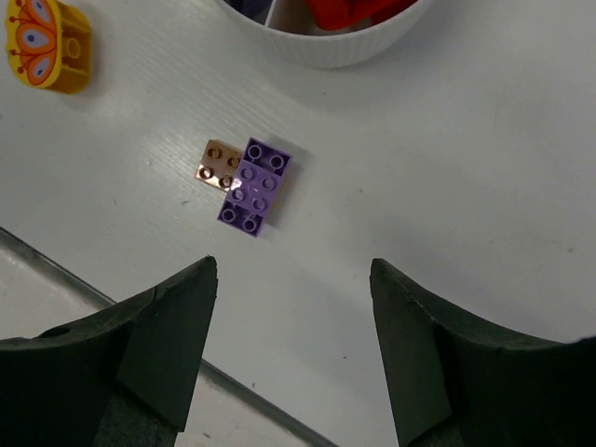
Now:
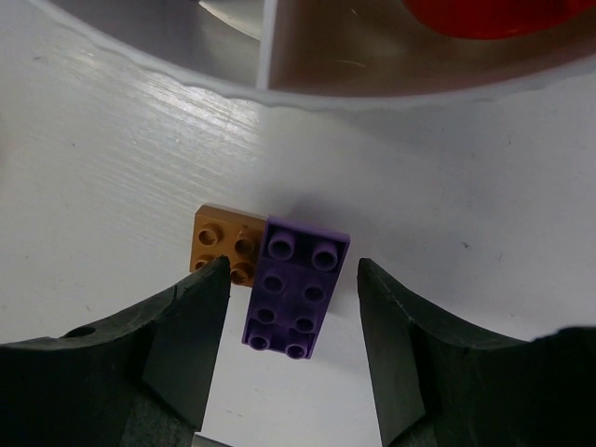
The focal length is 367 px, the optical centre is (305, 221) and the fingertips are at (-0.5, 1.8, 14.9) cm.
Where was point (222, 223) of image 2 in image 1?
[223, 147]
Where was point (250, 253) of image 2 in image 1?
[236, 164]
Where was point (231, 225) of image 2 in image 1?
[227, 151]
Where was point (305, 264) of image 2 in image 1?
[266, 163]
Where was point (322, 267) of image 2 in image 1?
[275, 166]
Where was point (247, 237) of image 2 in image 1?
[235, 156]
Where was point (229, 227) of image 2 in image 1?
[226, 152]
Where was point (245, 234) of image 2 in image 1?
[235, 155]
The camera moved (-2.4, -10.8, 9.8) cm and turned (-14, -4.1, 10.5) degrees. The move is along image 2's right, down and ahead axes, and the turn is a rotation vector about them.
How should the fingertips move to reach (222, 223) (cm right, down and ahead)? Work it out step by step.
Match in image 1: (223, 147)
Lens distortion: small
Corrected for the turn = (223, 147) rotated by (14, 4.1, -10.5) degrees = (223, 65)
Parallax in y = 65 − 223 = -158 px
Pixels from centre = 65 − 221 = -156 px
Depth = (focal length × move down − pixels from centre × move ahead) / parallax = (367 × (-10.8) − (-156) × 9.8) / (-158) = (-3963.6 − (-1528.8)) / (-158) = -2434.8 / (-158) = 15.4 cm
Right of the camera = (x − centre x) × depth / focal length = (222 − 305) × 15.4 / 367 = -3.5 cm
Down from the camera = (y − centre y) × depth / focal length = (223 − 221) × 15.4 / 367 = 0.1 cm
From the fingertips = (right, down, depth) − fingertips = (-3.5, 0.1, 15.4) − (-0.5, 1.8, 14.9) = (-3.0, -1.7, 0.5) cm
Between the fingers? no
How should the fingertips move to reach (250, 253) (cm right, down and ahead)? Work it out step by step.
Match in image 1: (236, 164)
Lens distortion: small
Corrected for the turn = (236, 164) rotated by (14, 4.1, -10.5) degrees = (241, 81)
Parallax in y = 81 − 253 = -172 px
Pixels from centre = 81 − 221 = -140 px
Depth = (focal length × move down − pixels from centre × move ahead) / parallax = (367 × (-10.8) − (-140) × 9.8) / (-172) = (-3963.6 − (-1372)) / (-172) = -2591.6 / (-172) = 15.1 cm
Right of the camera = (x − centre x) × depth / focal length = (250 − 305) × 15.1 / 367 = -2.3 cm
Down from the camera = (y − centre y) × depth / focal length = (253 − 221) × 15.1 / 367 = 1.3 cm
From the fingertips = (right, down, depth) − fingertips = (-2.3, 1.3, 15.1) − (-0.5, 1.8, 14.9) = (-1.8, -0.5, 0.2) cm
Between the fingers? yes
